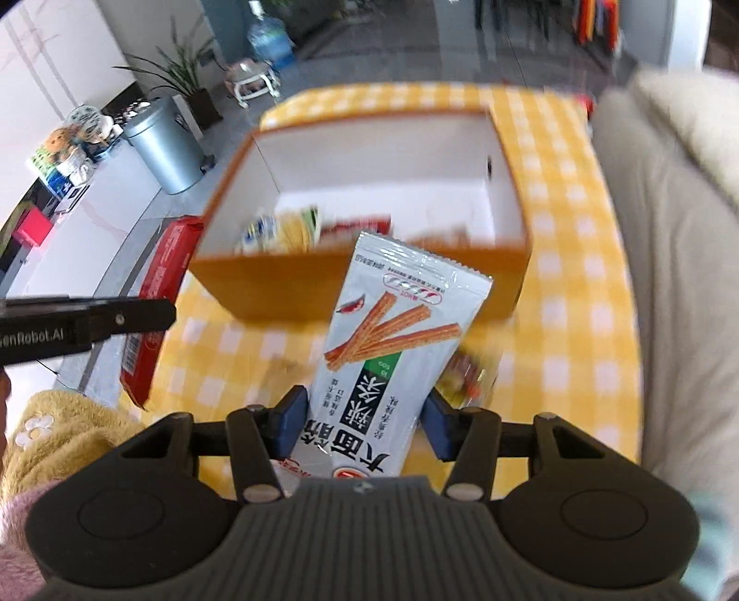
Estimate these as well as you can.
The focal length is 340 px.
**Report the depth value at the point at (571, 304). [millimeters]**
306 millimeters.

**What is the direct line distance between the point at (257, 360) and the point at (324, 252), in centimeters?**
15.7 centimeters.

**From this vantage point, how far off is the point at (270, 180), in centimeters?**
43.4 centimeters.

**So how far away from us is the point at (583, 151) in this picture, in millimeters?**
419 millimeters.

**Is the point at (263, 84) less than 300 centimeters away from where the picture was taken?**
Yes.

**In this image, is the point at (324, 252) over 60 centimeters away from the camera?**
No.

